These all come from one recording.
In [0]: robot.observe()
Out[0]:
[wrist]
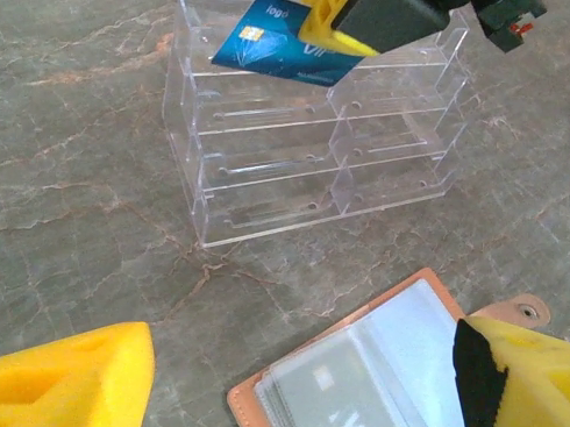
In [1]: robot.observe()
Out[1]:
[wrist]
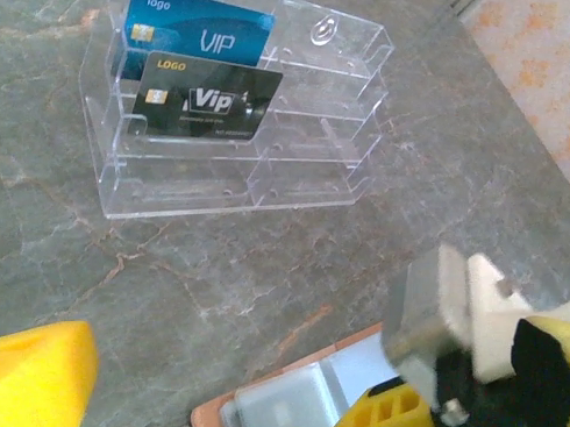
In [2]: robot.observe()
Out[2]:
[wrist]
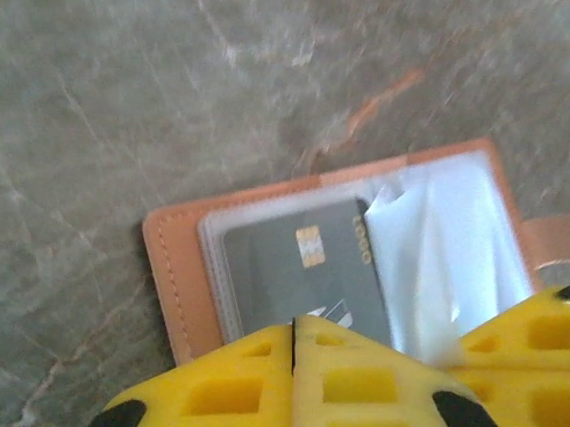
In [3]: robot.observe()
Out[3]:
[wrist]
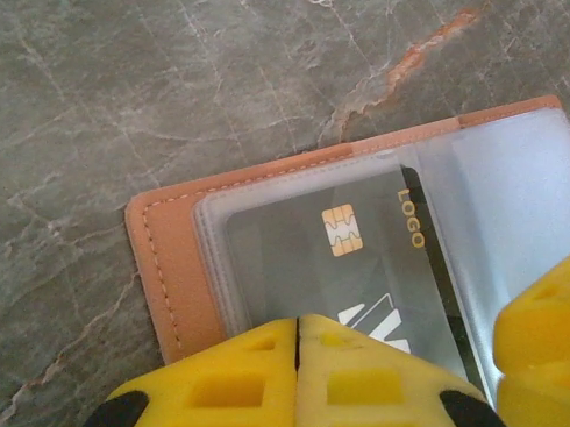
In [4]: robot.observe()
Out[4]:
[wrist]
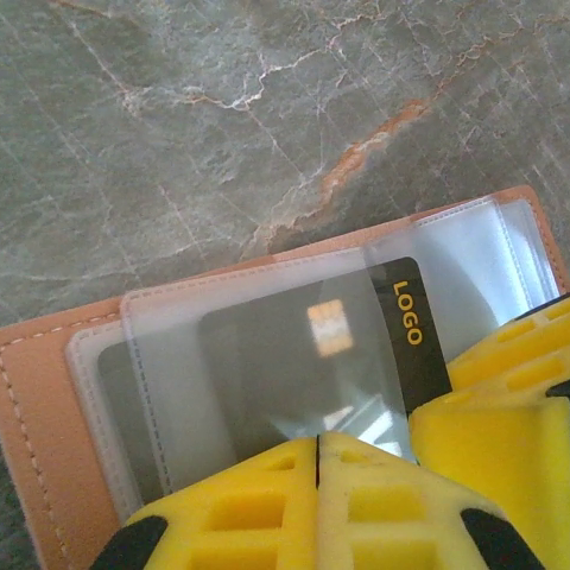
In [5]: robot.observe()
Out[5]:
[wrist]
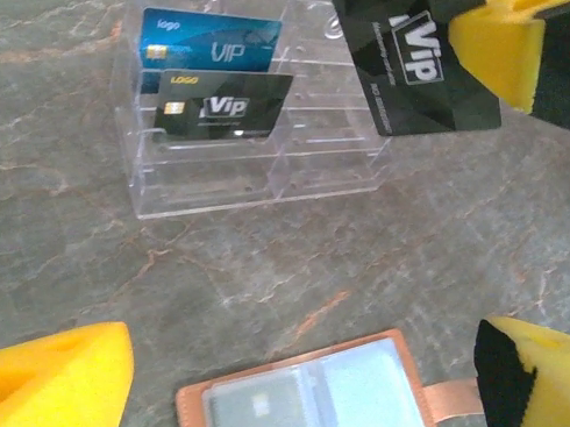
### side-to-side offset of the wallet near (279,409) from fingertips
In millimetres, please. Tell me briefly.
For the wallet near (279,409): 12mm to the left.

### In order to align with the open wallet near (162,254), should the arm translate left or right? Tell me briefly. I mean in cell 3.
The open wallet near (162,254)? left.

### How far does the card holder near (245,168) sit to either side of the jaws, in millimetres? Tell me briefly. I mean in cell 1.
Best guess: 40mm to the left.

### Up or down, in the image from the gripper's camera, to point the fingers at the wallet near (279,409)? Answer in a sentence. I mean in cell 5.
It has to go down to point at the wallet near (279,409).

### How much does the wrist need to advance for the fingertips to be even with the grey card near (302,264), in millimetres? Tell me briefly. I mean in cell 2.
40mm or so.

